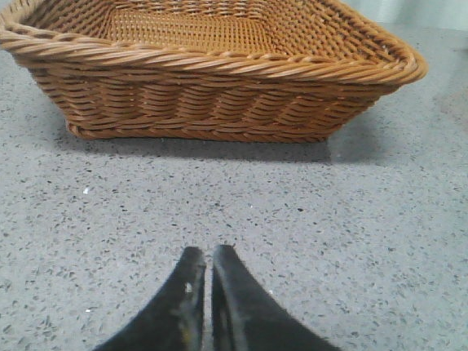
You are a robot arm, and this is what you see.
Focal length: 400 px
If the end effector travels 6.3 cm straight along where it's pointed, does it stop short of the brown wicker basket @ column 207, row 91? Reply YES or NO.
YES
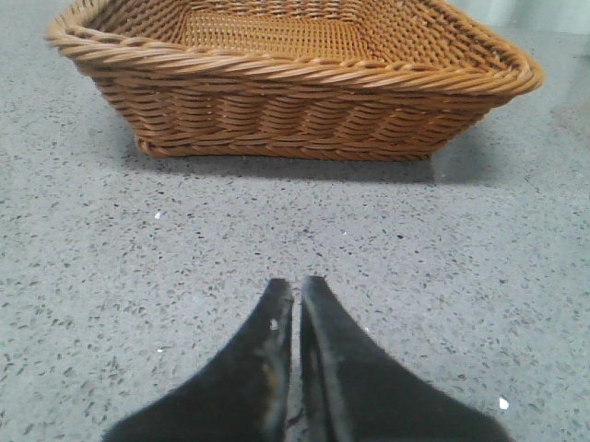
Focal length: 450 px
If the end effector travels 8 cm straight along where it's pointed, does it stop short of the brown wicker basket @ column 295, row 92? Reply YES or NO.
YES
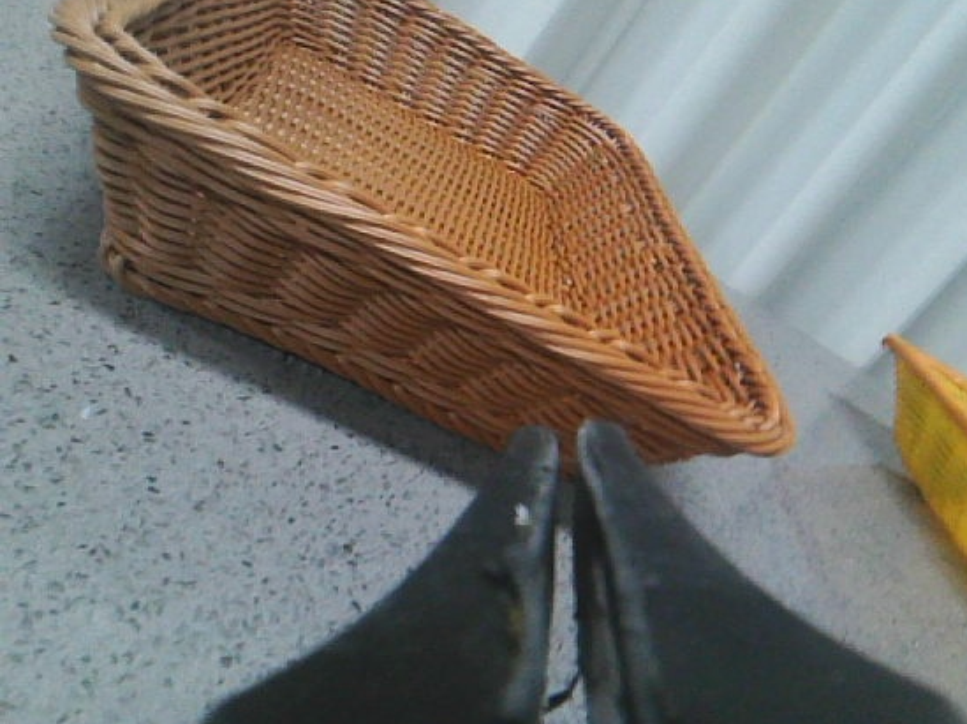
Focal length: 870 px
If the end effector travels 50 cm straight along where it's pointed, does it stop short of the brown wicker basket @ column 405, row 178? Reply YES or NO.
NO
